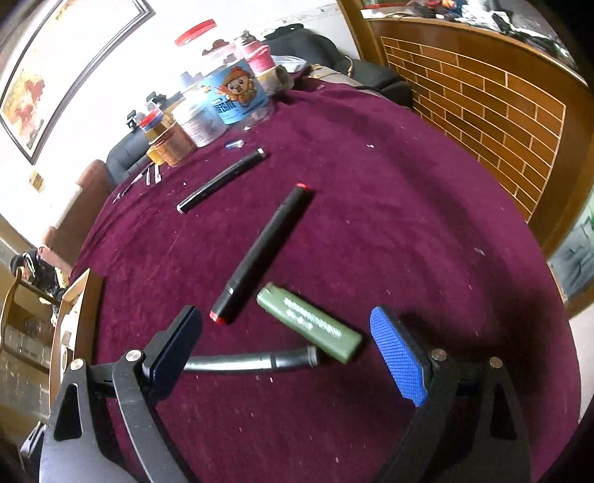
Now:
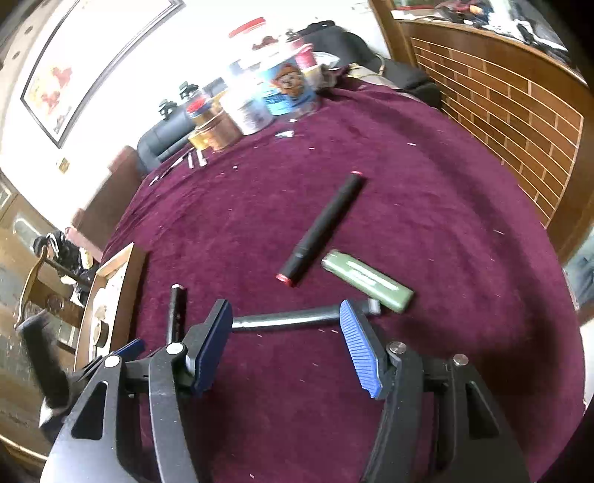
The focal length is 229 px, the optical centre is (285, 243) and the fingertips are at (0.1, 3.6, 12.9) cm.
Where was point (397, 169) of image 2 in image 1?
[351, 177]
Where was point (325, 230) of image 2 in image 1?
[260, 259]
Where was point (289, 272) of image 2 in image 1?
[220, 310]
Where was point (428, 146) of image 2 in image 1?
[388, 146]
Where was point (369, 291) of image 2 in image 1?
[308, 335]
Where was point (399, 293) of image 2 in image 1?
[344, 340]
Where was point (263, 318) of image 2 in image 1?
[199, 360]
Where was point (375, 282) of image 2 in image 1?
[315, 326]
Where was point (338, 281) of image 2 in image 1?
[275, 321]
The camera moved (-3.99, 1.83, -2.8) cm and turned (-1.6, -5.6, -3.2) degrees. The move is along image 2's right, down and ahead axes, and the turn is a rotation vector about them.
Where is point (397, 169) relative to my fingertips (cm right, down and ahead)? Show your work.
In image 1: (351, 177)
Lens distortion: too large to triangulate
Estimated depth ~ 22.6 cm
Right of the camera ~ 12.6 cm
Down from the camera ~ -8.3 cm
From the fingertips = (right, down, depth) - fingertips = (12.6, -8.3, 22.6) - (0.1, 3.6, 12.9) = (12.5, -11.9, 9.7) cm
If I closed now, would that point be between the fingertips? no
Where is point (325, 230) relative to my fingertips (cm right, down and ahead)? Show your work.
In image 1: (260, 259)
Lens distortion: small
Corrected for the turn = (260, 259) rotated by (1.6, 5.6, 3.2) degrees = (282, 252)
Disparity in x = 282 - 325 = -43 px
Pixels from centre = 282 - 285 = -3 px
Depth = (focal length * move right - pixels from centre * move ahead) / disparity = (229 * (-3.99) - (-3) * (-2.8)) / (-43) = (-913.71 - 8.4) / (-43) = -922.11 / (-43) = 21.4 cm
Right of the camera = (x - centre x) * depth / focal length = (325 - 285) * 21.4 / 229 = 3.7 cm
Down from the camera = (y - centre y) * depth / focal length = (230 - 243) * 21.4 / 229 = -1.2 cm
From the fingertips = (right, down, depth) - fingertips = (3.7, -1.2, 21.4) - (0.1, 3.6, 12.9) = (3.6, -4.8, 8.5) cm
If I closed now, would that point be between the fingertips? no
